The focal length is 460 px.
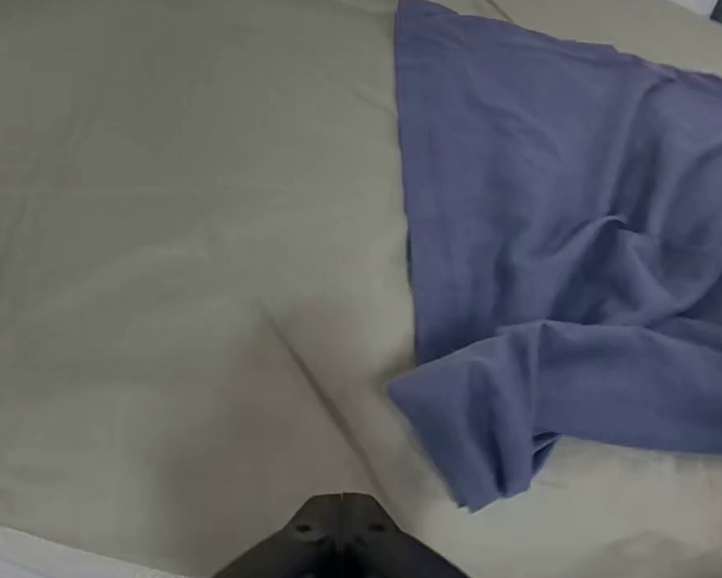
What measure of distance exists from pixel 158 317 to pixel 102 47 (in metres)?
0.30

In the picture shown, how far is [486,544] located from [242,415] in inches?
4.29

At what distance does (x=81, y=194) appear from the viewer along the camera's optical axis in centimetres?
23.5

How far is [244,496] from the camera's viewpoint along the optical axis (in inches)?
6.19

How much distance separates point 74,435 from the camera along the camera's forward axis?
0.523 feet

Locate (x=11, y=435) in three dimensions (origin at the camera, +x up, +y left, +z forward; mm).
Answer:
(-62, 147, 153)

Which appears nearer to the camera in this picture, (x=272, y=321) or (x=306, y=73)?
(x=272, y=321)

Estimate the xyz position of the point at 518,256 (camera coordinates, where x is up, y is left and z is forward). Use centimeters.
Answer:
(1.8, -8.5, 24.1)

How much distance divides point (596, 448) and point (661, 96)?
398 millimetres

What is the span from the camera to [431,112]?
311 mm

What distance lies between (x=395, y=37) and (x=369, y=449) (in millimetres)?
350

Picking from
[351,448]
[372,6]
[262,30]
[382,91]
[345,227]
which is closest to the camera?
[351,448]

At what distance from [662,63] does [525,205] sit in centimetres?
42.0

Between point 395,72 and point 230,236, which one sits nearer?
point 230,236

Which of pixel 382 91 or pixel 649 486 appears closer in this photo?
pixel 649 486

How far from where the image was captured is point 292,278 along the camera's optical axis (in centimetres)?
21.8

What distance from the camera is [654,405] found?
0.619 feet

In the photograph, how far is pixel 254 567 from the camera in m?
0.07

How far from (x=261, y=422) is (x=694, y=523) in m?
0.22

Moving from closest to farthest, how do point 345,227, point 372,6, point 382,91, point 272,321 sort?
point 272,321
point 345,227
point 382,91
point 372,6

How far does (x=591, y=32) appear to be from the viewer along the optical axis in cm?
48.1

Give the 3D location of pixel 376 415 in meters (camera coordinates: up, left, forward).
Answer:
(-0.051, -0.006, 0.184)

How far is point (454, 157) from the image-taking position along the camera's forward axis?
0.934ft
